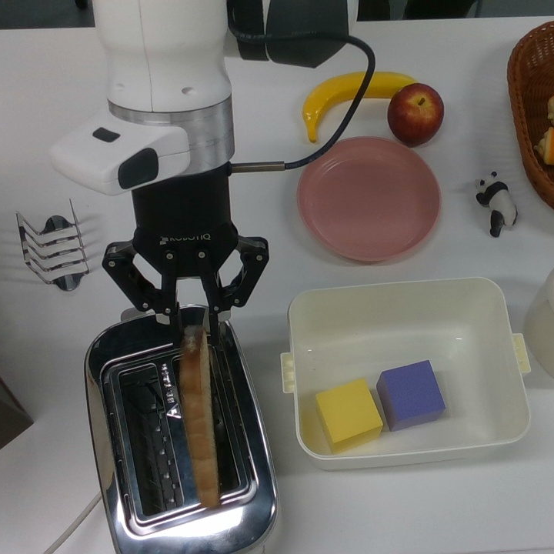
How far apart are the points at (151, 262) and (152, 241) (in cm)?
2.0
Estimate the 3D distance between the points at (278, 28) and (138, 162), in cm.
14.9
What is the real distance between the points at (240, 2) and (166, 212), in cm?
16.2
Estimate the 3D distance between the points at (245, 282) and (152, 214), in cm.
10.4
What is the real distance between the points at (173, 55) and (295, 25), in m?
0.10
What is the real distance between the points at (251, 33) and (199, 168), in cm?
11.3
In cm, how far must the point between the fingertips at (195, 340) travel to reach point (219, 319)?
3.7
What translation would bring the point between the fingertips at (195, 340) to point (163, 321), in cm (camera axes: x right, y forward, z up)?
-2.4, -2.4, 1.9
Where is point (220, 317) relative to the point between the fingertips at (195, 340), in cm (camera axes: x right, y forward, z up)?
2.5, -2.0, 2.2
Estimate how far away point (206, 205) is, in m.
0.52
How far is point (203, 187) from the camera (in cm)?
50.5
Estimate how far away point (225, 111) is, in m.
0.49
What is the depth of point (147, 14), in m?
0.42
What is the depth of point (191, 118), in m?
0.47
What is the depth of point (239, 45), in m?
0.53
